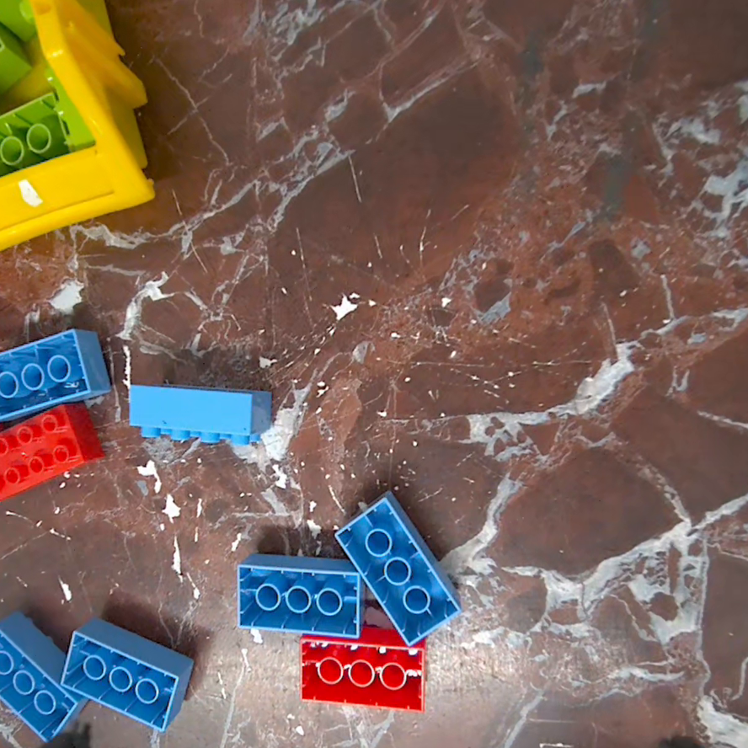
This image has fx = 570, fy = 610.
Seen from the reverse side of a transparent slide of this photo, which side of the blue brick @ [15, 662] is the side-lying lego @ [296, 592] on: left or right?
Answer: left
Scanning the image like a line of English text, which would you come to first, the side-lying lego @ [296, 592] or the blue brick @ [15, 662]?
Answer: the blue brick
